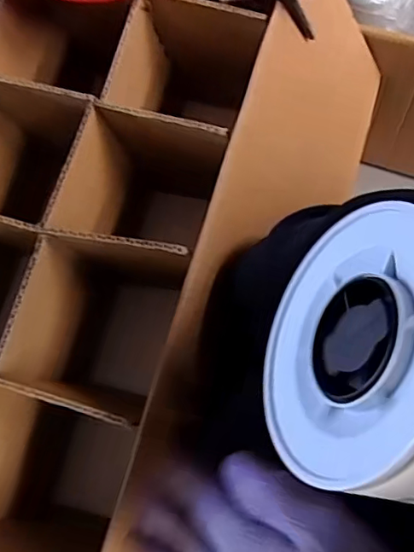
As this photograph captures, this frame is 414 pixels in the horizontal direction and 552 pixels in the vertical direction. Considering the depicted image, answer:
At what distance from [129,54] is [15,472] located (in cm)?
37.6

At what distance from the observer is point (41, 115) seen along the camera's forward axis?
574 millimetres

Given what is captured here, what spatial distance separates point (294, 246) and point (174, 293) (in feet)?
0.741

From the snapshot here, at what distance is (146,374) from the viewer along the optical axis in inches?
23.77

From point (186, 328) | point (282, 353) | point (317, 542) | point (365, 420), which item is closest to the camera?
point (365, 420)

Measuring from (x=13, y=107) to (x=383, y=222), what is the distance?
417 mm

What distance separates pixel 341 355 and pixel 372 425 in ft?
0.126

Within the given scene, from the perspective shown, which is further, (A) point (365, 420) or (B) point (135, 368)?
(B) point (135, 368)

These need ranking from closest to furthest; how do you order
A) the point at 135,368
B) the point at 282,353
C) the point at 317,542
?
the point at 317,542 < the point at 282,353 < the point at 135,368

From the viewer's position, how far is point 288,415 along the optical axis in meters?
0.271

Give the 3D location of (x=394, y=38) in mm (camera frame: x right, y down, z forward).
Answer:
(219, -277, 607)

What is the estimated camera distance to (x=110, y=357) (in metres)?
0.596

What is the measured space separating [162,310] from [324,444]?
0.385m

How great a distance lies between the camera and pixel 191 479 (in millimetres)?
311

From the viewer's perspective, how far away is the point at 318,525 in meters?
0.257

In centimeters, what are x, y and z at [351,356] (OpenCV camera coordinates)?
(6.6, 3.6, 24.4)

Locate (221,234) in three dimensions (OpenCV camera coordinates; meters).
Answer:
(0.013, -0.032, 0.426)

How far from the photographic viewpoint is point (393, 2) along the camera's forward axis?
0.628 meters

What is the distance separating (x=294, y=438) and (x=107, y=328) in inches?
14.25

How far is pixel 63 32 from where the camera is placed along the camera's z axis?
0.601 metres

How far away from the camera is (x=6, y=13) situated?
511 mm

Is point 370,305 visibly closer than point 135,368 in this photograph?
Yes

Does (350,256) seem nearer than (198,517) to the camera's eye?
Yes
